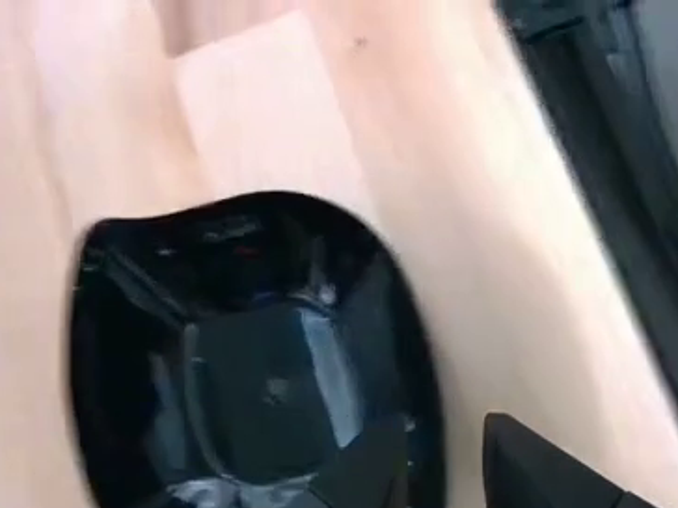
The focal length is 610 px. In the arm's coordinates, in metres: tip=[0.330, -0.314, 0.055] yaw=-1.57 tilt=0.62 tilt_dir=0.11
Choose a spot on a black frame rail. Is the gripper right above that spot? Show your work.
Black frame rail: pixel (617, 207)
Going straight down, the gripper lands at: (452, 461)
Error right in the picture ≈ 0.045 m
Error up in the picture ≈ 0.066 m
Picture right, in the arm's axes = (cos(yaw), sin(yaw)) = (cos(-1.57), sin(-1.57)) = (0.001, -1.000)
Picture up, in the arm's axes = (-sin(yaw), cos(yaw)) = (1.000, 0.001)
Move = error right × picture right + error up × picture up = 0.045 × (0.001, -1.000) + 0.066 × (1.000, 0.001) = (0.066, -0.045) m
Target = tip + move = (0.330, -0.314) + (0.066, -0.045) = (0.396, -0.359) m
Distance to move = √(0.066² + (-0.045)²) = 0.080 m
Lined up (within 0.02 m)? 0.080 ≥ 0.02, so no
